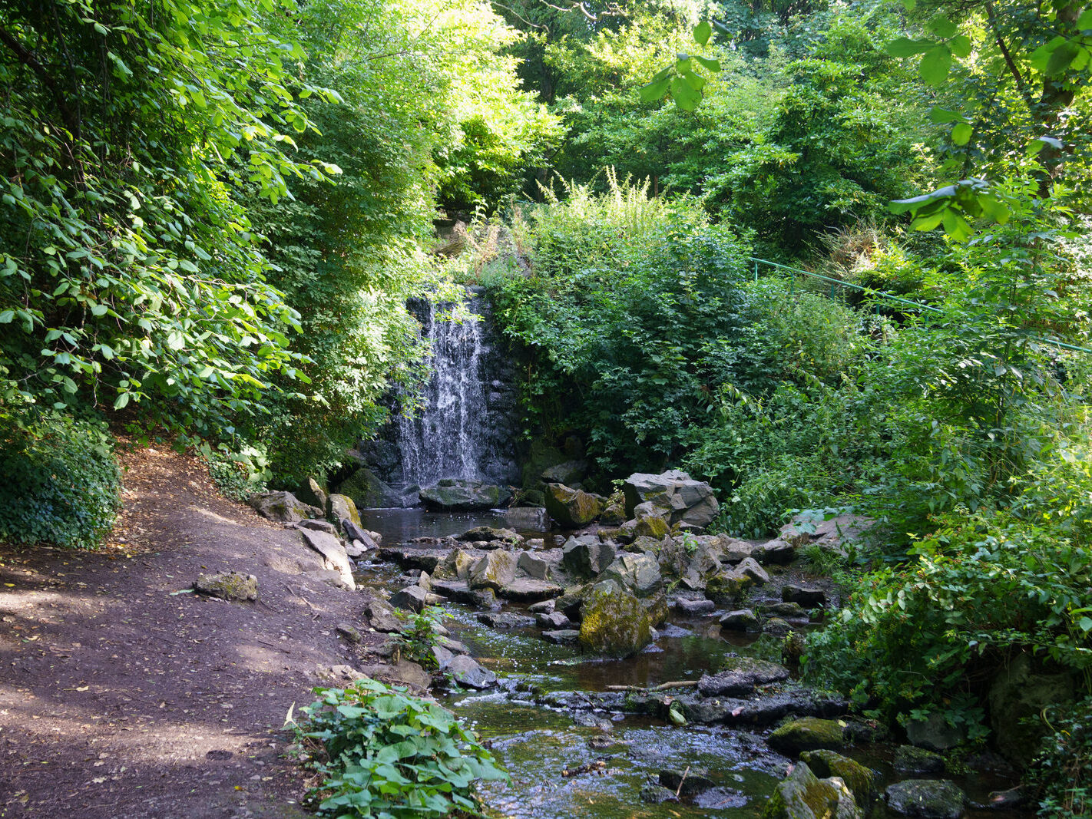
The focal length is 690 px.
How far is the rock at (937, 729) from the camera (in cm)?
437.9
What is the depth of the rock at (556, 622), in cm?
687.1
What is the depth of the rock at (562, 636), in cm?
653.5
